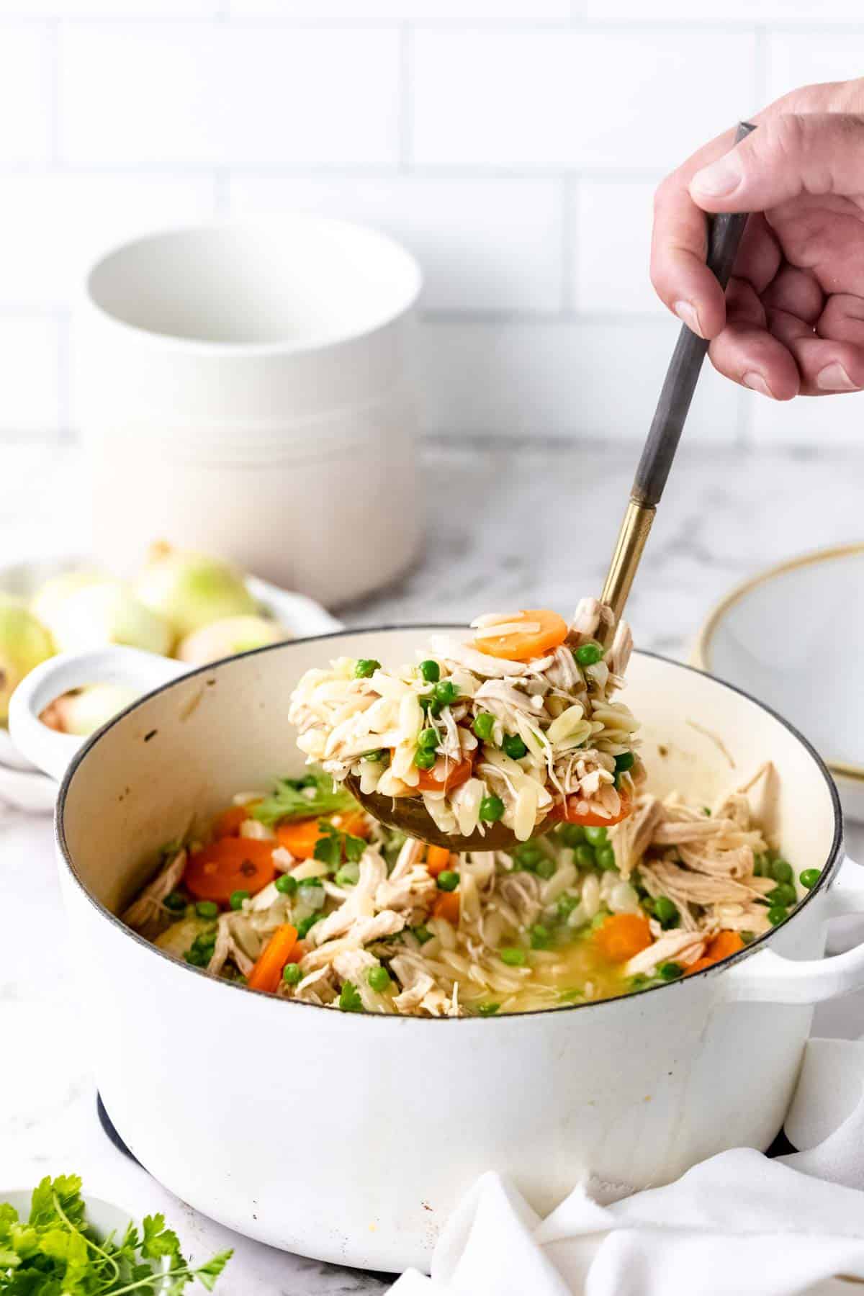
nearer item, the onion seen at column 108, row 620 vs the ladle = the ladle
nearer item, the sliced carrot seen at column 526, row 636 vs the white stacked bowl seen at column 257, row 402 = the sliced carrot
nearer item, the spot at column 176, row 622 vs the dark wooden ladle handle seen at column 685, row 363 = the dark wooden ladle handle seen at column 685, row 363
